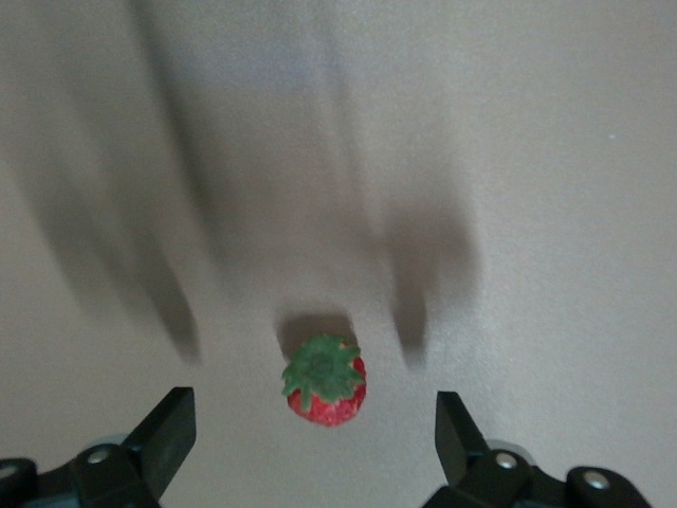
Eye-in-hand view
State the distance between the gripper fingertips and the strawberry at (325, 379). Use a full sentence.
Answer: The strawberry at (325, 379) sits 19 mm from the gripper's fingertips.
